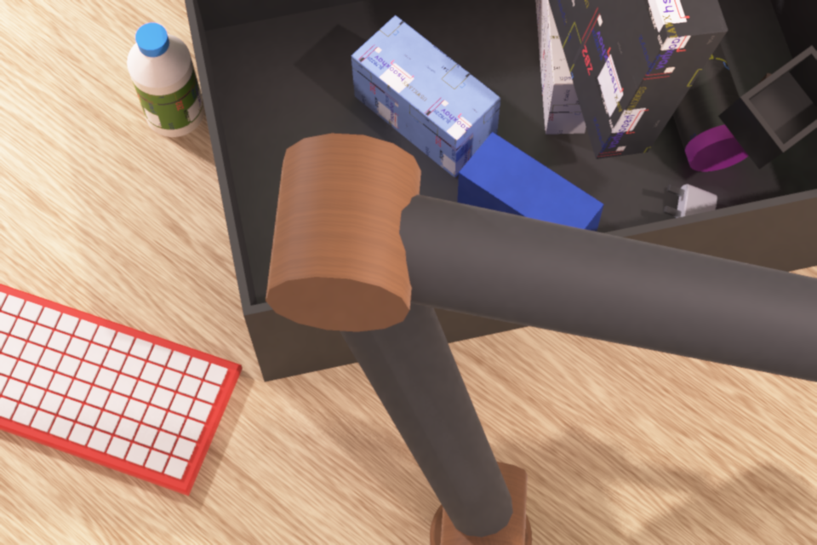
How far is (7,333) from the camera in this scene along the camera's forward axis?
135.7cm

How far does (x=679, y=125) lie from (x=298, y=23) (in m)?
0.409

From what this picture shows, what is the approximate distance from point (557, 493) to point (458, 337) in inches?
6.78

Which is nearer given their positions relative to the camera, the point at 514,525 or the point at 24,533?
the point at 514,525

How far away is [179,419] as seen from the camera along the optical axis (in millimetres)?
1318

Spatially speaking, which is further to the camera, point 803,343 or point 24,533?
point 24,533

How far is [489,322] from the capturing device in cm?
133.5

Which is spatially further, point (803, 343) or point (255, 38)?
point (255, 38)

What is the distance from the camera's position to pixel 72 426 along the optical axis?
1.320 m

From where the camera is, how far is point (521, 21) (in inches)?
59.07

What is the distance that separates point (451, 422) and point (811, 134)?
70.0cm

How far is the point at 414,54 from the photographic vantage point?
139.4 cm

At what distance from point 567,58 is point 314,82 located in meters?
0.272

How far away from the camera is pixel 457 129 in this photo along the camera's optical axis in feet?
4.465

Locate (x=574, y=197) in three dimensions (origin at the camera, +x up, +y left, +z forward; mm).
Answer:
(70, -153, 1330)

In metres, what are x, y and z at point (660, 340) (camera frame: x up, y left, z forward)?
(-0.033, -0.125, 0.711)

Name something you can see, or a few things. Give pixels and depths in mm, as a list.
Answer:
- box (425, 94): 1376 mm

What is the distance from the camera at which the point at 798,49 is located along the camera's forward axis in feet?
4.782
